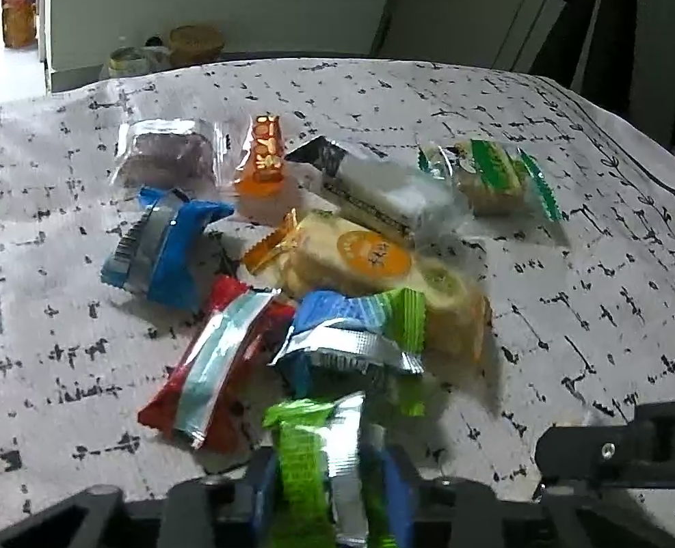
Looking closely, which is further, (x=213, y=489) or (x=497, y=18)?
(x=497, y=18)

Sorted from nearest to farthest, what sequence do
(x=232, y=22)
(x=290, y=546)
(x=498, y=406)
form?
1. (x=290, y=546)
2. (x=498, y=406)
3. (x=232, y=22)

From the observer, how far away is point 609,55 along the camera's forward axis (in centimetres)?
43.2

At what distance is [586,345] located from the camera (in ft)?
0.746

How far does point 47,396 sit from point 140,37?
1179 millimetres

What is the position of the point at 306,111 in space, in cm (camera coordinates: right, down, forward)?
(-1.9, -10.3, 30.9)

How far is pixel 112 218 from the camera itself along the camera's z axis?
0.724ft

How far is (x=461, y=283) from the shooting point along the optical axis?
0.206 metres

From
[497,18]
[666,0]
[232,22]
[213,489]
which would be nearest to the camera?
[213,489]

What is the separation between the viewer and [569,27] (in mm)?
564

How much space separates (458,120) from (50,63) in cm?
109.2

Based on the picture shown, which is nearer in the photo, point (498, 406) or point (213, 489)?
point (213, 489)

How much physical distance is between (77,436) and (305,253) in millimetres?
109

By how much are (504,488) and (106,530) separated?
0.470 ft

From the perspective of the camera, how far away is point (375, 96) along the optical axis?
1.102 feet

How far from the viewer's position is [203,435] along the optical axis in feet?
0.497

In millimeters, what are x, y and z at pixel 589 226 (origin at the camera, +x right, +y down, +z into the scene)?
(149, -32, 276)

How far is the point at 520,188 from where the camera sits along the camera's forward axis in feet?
0.877

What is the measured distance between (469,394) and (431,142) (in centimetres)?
17.9

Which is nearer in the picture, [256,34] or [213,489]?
[213,489]

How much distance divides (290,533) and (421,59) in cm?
134.2

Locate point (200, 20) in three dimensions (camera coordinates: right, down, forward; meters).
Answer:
(-0.334, -0.638, 1.123)

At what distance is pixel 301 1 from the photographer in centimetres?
121.3
